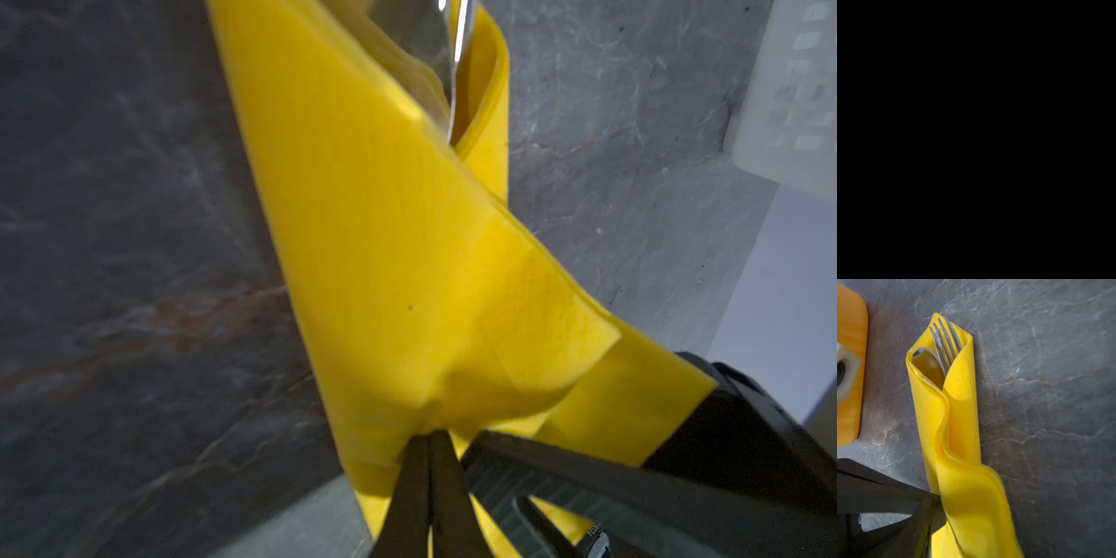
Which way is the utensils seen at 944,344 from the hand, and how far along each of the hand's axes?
Left 0.6 centimeters, up 7.8 centimeters, forward 5.8 centimeters.
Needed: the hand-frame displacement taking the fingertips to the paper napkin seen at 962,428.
Right 0.5 centimeters, up 3.9 centimeters, forward 1.6 centimeters.
